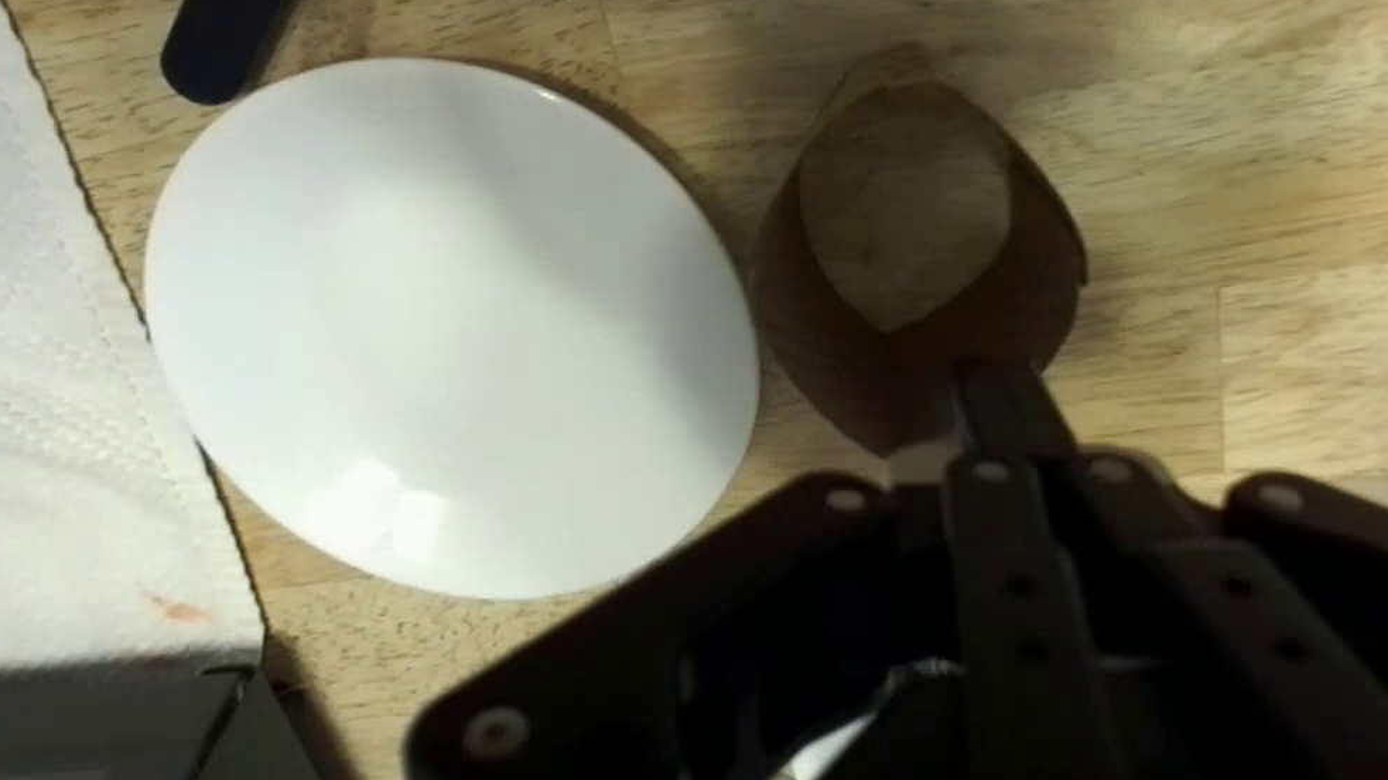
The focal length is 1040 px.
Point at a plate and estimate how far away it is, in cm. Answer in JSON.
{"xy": [445, 327], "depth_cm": 29.9}
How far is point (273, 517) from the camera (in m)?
0.32
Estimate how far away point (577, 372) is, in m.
0.30
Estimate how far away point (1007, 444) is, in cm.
13.7
